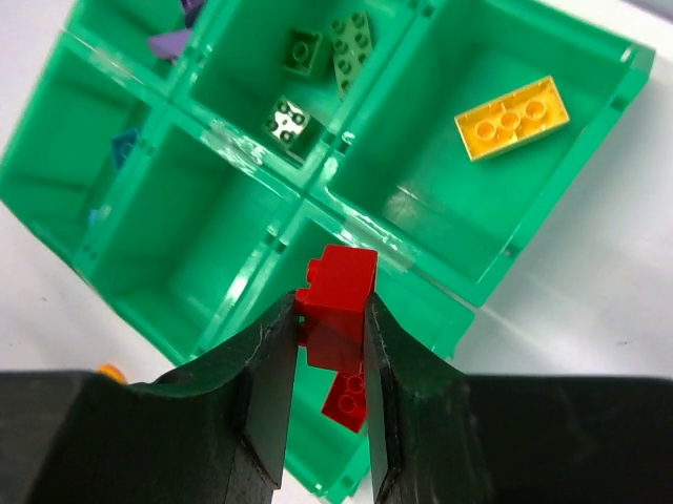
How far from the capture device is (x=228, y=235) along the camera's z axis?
353 mm

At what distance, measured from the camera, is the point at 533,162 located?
28.2 cm

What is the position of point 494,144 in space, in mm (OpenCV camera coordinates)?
(100, -70, 273)

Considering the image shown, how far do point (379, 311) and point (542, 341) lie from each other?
210 mm

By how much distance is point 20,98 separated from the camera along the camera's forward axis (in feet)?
1.42

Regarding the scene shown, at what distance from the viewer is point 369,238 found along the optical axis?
23.7 cm

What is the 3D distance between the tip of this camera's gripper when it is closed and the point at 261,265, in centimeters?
11.8

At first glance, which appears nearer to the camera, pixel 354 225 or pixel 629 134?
pixel 354 225

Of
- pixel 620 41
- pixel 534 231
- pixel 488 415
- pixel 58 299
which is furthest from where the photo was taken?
pixel 58 299

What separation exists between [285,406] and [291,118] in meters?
0.25

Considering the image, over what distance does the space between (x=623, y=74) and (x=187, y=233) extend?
333 millimetres

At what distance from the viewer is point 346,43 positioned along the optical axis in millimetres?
312

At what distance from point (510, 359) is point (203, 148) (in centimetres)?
27.4

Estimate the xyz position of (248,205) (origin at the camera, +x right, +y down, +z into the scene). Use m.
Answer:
(-0.081, -0.038, 0.348)

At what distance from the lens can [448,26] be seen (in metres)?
0.25

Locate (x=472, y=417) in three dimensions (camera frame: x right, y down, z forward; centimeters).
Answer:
(1.0, 1.3, 3.2)

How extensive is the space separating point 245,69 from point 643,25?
27.1 cm

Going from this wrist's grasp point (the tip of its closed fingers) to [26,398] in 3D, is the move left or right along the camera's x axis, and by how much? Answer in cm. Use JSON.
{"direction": "left", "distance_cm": 2.0}

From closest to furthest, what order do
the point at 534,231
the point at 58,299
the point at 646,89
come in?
the point at 534,231
the point at 646,89
the point at 58,299

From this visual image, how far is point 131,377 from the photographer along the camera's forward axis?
384mm

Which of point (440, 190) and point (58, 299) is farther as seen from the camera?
point (58, 299)

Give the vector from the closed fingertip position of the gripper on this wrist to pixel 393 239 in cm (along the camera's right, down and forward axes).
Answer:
(3.3, -2.4, 8.4)

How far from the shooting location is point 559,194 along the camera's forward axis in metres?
0.21

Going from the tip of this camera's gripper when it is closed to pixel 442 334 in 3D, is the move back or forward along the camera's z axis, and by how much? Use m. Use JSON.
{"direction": "forward", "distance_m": 0.076}

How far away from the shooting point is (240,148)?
263 millimetres

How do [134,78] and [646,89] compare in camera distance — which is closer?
[646,89]

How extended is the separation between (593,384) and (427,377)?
1.70 inches
